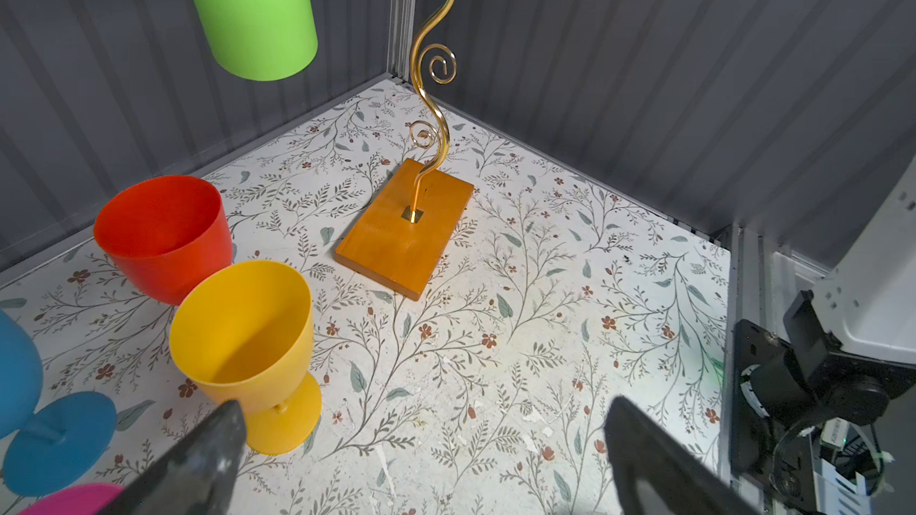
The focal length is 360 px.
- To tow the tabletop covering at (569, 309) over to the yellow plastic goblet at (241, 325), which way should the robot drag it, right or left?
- left
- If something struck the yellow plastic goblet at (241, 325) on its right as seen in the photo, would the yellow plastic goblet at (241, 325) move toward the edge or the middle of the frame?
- the edge
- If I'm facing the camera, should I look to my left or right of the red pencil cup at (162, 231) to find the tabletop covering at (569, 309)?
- left
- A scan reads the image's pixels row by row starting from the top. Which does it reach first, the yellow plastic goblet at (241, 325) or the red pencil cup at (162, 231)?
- the red pencil cup
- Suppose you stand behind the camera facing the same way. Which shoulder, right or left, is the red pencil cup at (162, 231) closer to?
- left
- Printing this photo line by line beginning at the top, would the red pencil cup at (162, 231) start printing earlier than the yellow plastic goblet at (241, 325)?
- yes
